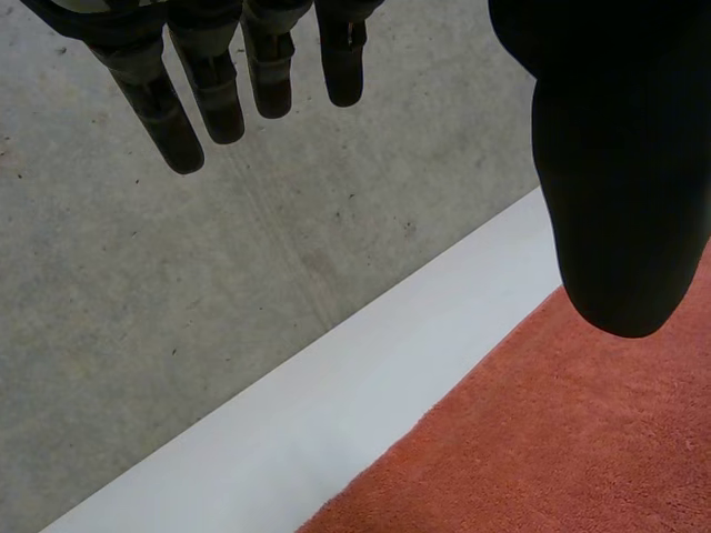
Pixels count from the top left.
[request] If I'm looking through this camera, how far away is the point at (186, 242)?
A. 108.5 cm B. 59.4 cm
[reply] B.
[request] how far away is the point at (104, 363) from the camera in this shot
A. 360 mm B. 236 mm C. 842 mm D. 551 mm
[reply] D.
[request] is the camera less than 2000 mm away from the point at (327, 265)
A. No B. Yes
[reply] B.
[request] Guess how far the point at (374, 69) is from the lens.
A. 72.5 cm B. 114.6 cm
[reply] A.
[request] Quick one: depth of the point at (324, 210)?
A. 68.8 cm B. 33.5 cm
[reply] A.
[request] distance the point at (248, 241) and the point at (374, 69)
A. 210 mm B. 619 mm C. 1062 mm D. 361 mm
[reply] D.
